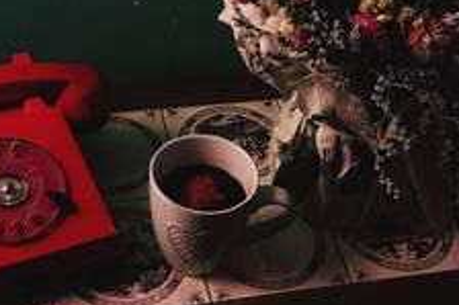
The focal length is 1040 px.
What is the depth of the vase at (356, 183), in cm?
105.0
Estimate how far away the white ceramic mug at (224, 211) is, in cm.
99.7
